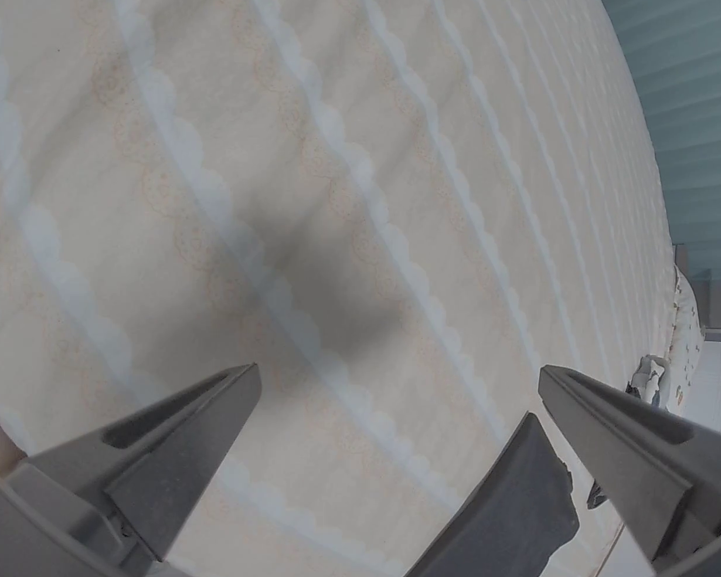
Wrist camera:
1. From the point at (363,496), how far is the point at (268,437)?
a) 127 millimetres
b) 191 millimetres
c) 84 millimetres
c) 84 millimetres
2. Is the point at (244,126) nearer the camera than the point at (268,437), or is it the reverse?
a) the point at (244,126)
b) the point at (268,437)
a) the point at (244,126)
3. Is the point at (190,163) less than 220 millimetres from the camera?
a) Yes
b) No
a) Yes
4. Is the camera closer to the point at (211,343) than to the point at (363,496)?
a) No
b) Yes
b) Yes
